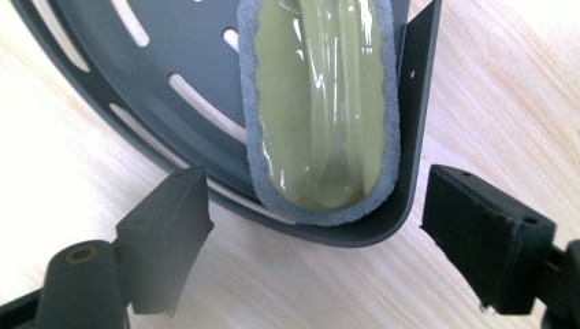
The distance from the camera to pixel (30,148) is 17.2 cm.
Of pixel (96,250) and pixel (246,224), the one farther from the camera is pixel (246,224).
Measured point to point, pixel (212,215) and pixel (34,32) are 12.0 cm apart.
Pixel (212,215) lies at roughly 17.9 cm from the camera.
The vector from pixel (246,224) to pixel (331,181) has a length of 7.2 cm.
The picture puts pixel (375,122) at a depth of 14.0 cm.
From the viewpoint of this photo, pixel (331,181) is 13.2 cm away.
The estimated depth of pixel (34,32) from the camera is 12.7 cm.
